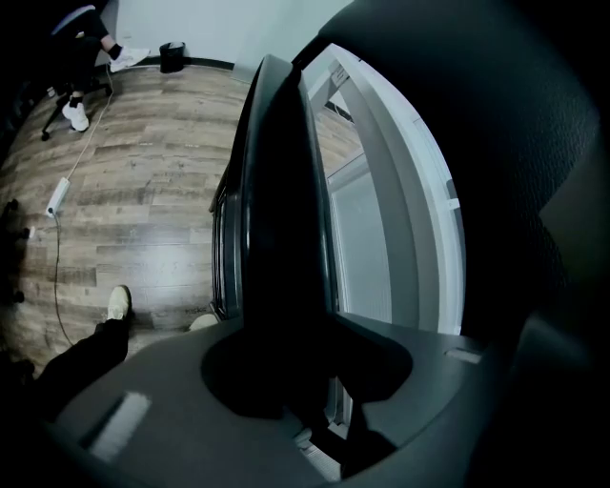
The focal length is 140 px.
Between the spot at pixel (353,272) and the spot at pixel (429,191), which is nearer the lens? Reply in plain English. The spot at pixel (429,191) is closest.
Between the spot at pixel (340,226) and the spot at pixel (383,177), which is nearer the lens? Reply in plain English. The spot at pixel (383,177) is closest.
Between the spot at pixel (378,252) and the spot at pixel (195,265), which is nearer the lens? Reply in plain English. The spot at pixel (195,265) is closest.
